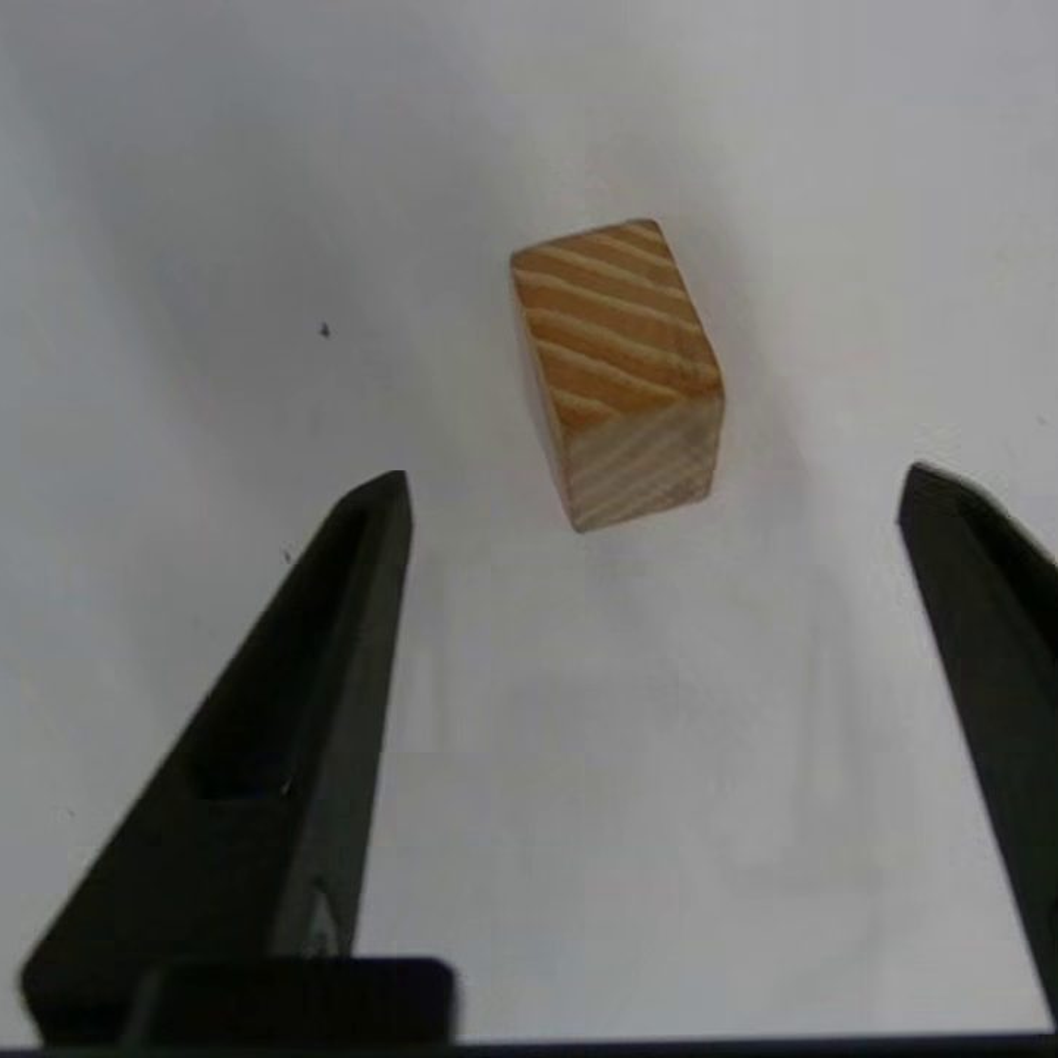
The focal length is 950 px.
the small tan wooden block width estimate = 1.0 inches.
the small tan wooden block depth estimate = 5.3 inches.
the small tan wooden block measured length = 1.9 inches.
